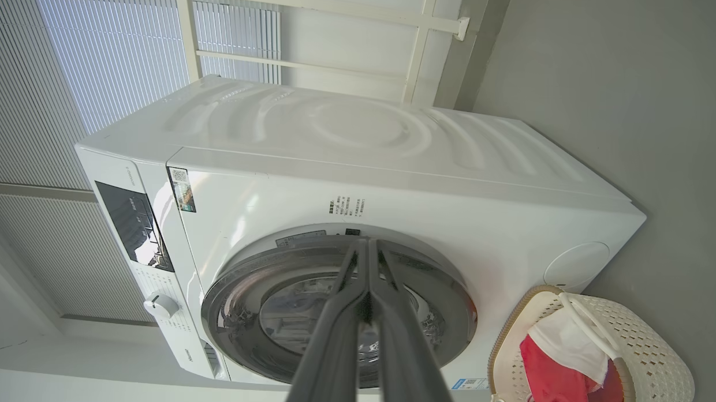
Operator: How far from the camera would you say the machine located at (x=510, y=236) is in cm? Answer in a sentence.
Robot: It's 43.3cm away.
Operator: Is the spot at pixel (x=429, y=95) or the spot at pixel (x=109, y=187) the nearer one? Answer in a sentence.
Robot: The spot at pixel (x=109, y=187) is closest.
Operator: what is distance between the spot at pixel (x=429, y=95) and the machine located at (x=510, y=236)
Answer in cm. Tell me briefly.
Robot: Estimated: 94.0cm.
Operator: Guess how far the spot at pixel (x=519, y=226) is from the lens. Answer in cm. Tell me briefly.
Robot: Roughly 42.3cm.
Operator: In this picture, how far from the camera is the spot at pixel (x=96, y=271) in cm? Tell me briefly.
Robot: Roughly 170.8cm.
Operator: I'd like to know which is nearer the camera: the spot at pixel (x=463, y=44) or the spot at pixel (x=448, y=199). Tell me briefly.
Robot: Looks like the spot at pixel (x=448, y=199).
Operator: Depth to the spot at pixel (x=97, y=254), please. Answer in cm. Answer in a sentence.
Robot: It's roughly 163.2cm from the lens.
